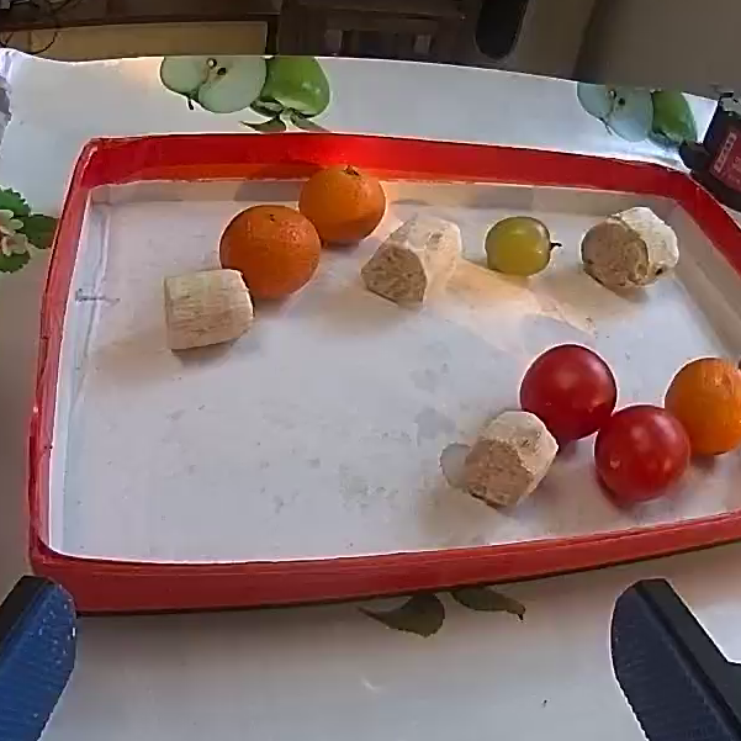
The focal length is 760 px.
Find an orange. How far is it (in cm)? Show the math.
Location: (268, 244)
Edges: (237, 215), (305, 283)
Size in pixels = √((305 - 237)² + (283 - 215)²) = 96 px
Physical size ≈ 3.4 cm
Depth = focal length × physical size / size in pixels = 760 × 3.4 / 96 = 26.9 cm
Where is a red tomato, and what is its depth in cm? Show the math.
Location: (569, 382)
Edges: (536, 359), (604, 422)
Size in pixels = √((604 - 536)² + (422 - 359)²) = 93 px
Physical size ≈ 3.0 cm
Depth = focal length × physical size / size in pixels = 760 × 3.0 / 93 = 24.5 cm
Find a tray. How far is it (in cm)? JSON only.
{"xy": [274, 466], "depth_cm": 22.8}
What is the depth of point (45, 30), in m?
1.538
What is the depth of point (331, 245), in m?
0.311
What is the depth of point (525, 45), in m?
1.896
